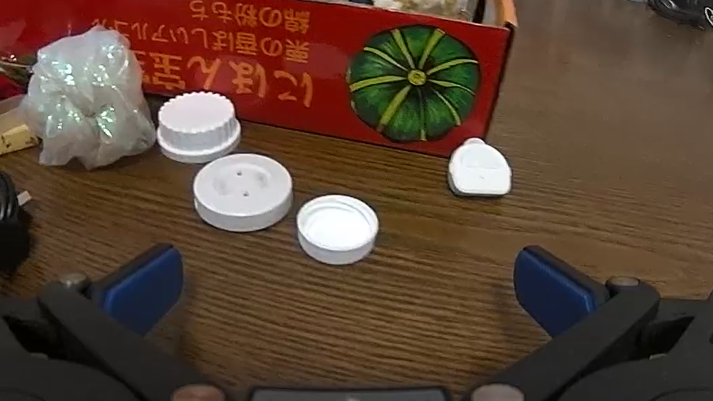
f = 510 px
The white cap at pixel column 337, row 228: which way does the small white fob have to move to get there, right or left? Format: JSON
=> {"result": "left"}
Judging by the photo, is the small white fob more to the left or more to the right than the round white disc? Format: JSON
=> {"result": "right"}
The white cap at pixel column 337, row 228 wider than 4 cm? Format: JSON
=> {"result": false}
